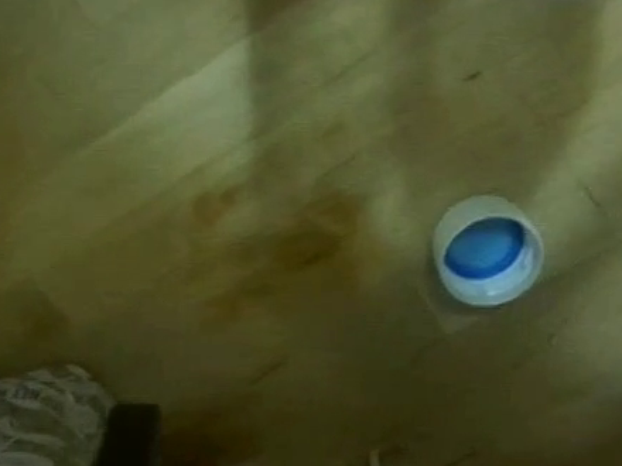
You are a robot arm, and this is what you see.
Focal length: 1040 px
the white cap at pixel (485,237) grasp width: 3.1 centimetres
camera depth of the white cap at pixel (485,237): 31.1 centimetres
